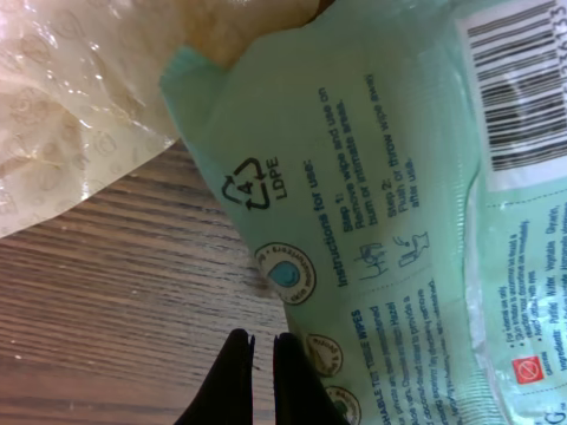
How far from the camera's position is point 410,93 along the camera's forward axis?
0.064 metres

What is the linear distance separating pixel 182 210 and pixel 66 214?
0.033 metres

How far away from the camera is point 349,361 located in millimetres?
79

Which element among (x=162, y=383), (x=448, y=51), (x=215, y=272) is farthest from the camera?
(x=162, y=383)

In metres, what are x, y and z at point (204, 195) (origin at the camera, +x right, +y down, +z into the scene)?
(-0.020, -0.004, 0.098)

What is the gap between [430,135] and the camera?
0.066m

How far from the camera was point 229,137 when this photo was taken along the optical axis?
68 millimetres

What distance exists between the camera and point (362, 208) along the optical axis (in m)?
0.069

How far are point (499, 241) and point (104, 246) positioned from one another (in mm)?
98

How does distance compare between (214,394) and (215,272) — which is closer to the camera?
(214,394)

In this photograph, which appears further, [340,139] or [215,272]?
[215,272]

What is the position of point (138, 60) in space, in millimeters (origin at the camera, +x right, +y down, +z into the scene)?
(-32, -33, 82)

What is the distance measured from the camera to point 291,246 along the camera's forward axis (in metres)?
0.073

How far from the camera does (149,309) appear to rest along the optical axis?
0.116m

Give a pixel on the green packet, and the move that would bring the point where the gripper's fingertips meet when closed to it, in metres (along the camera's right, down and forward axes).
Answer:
[396, 236], offset (0.023, -0.030, -0.024)

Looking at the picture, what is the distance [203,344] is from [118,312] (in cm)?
2.8

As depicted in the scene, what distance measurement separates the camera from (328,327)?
78mm

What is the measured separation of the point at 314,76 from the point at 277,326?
76mm
